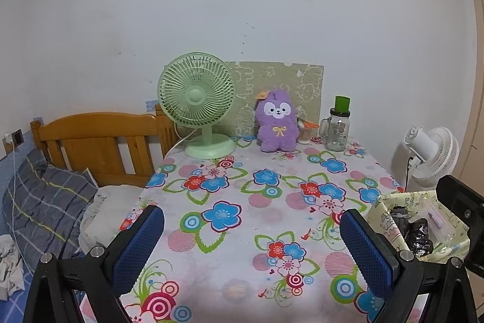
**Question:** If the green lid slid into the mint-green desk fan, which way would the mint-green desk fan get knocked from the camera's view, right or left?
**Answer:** Left.

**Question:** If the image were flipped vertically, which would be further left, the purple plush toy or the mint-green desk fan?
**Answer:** The mint-green desk fan.

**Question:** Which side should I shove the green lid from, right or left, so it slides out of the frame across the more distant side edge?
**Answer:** Right.

